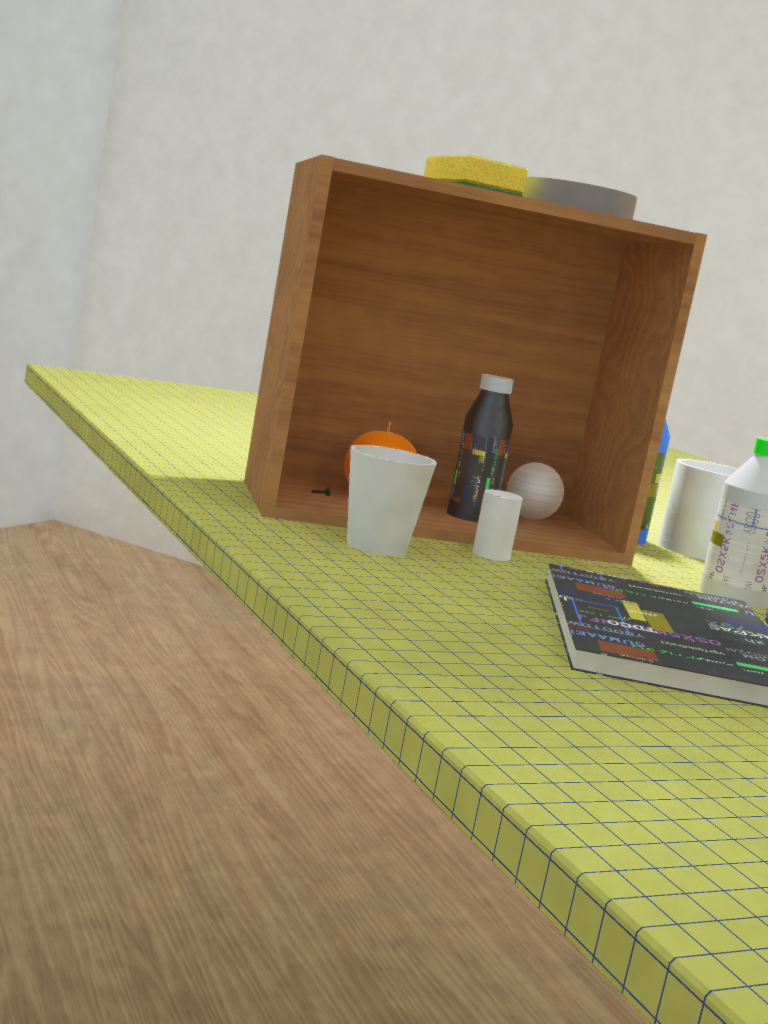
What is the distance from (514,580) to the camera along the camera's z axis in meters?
0.99

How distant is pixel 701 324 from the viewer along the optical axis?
3.47m

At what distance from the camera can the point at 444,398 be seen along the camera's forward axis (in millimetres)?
1218

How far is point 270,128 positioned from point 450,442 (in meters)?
3.03

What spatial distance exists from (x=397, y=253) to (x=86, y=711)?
6.337 feet

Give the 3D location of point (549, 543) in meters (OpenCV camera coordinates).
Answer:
(0.151, 0.029, 1.113)

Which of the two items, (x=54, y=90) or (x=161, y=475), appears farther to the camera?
(x=54, y=90)

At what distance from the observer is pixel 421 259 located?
1.18 metres

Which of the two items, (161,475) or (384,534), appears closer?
(384,534)

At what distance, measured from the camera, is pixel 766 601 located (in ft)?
3.46

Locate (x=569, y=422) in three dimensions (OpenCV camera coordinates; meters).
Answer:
(0.190, -0.092, 1.252)

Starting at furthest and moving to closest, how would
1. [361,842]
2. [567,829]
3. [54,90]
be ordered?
[54,90] > [361,842] > [567,829]

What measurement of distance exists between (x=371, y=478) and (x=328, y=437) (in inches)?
9.37

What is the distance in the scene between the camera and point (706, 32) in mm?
3389

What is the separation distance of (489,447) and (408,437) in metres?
0.11

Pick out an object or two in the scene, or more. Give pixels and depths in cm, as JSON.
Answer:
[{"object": "cup", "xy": [385, 497], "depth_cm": 97.4}]

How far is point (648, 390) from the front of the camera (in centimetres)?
112.5

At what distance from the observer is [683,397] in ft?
11.53
